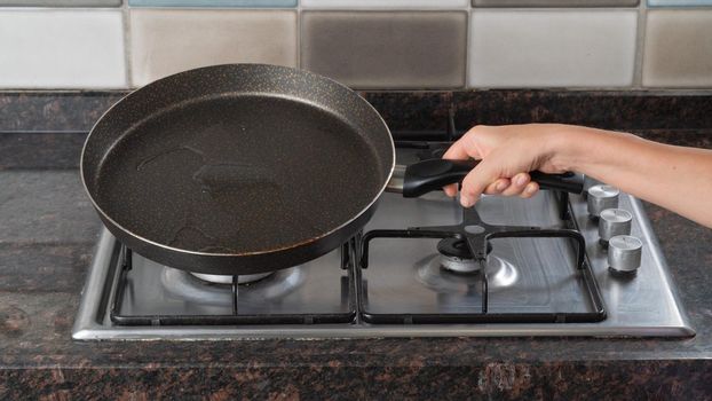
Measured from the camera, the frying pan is 1.64 metres away.
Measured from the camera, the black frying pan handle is 1.55 metres away.
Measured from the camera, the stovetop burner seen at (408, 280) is 1.62 metres away.
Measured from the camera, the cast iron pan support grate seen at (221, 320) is 1.53 metres away.
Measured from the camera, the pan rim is 1.47 metres away.
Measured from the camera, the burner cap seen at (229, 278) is 1.61 metres away.
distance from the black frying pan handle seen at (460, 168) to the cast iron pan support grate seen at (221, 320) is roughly 0.26 metres
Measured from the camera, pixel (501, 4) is 1.82 metres away.
